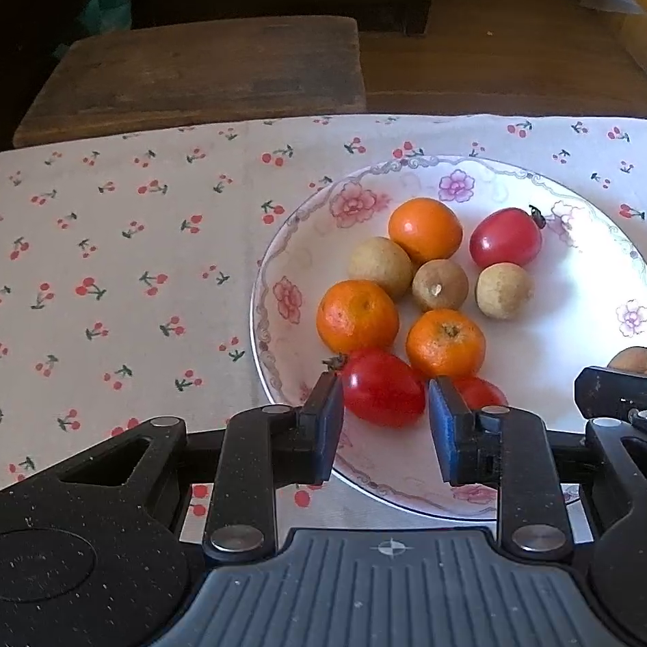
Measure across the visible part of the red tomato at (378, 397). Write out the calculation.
Real size: about 2.7 cm
Opposite edges: (366, 420), (399, 359)
Size in the image = sqrt((399 - 366)^2 + (420 - 359)^2) = 69 px
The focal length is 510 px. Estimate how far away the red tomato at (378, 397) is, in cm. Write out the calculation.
Depth = focal length * real size / size in the image = 510 * 2.7 / 69 = 20.0 cm
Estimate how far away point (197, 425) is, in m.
0.202
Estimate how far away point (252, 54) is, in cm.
37.8
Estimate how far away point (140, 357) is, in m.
0.218
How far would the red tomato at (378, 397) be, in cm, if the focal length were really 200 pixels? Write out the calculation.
Depth = focal length * real size / size in the image = 200 * 2.7 / 69 = 7.8 cm
